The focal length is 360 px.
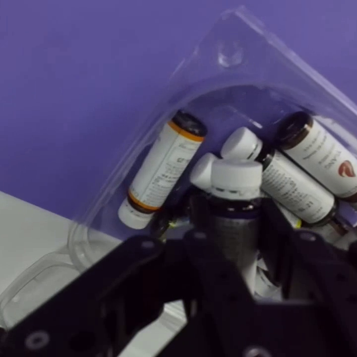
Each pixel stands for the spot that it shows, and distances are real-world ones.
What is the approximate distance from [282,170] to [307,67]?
0.060 meters

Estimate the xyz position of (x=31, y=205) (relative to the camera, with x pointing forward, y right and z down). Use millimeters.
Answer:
(258, -105, 19)

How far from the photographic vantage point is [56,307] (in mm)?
89

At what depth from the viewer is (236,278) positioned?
97mm

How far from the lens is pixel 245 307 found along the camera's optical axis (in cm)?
8.5

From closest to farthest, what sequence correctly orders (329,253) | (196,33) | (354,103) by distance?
(329,253) < (196,33) < (354,103)

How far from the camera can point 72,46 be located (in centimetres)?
20.3

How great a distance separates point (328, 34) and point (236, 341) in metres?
0.183

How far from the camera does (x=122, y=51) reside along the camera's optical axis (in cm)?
20.4

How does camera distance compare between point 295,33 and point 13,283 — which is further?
point 13,283

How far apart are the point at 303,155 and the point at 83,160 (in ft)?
0.450

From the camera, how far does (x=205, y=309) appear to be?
0.287ft

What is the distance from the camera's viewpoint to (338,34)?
201 mm

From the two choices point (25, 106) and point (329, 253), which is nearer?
point (329, 253)

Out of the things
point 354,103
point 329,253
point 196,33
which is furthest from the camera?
point 354,103

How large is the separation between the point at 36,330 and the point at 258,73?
17.6 cm

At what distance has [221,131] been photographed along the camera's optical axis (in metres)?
0.226

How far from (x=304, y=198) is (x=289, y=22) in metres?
0.099

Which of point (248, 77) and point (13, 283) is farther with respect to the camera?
point (13, 283)

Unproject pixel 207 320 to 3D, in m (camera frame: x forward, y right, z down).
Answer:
(0.085, 0.007, 0.033)

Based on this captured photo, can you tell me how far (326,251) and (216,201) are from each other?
0.055m

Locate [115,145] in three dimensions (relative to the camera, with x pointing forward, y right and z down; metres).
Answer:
(0.233, -0.041, -0.022)

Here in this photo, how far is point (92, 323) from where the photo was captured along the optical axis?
0.284 ft
